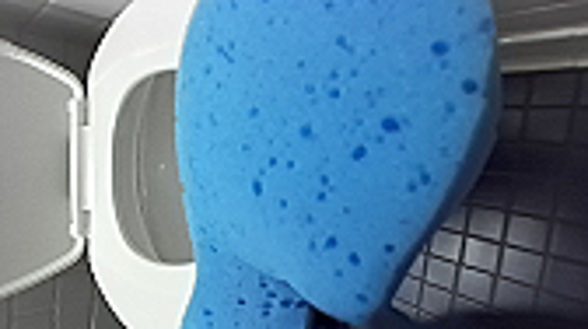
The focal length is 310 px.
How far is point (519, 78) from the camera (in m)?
0.447
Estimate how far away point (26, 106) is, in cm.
43.6
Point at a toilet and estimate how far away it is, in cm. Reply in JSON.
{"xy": [89, 187], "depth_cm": 45.7}
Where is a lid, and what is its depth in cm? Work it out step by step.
Position in the image: (40, 92)
Edges: (41, 278), (42, 61)
Size in pixels = √((42 − 41)² + (278 − 61)²) = 217 px
True size ≈ 31.2 cm
Depth = focal length × true size / size in pixels = 310 × 31.2 / 217 = 44.6 cm
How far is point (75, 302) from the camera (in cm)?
75.1
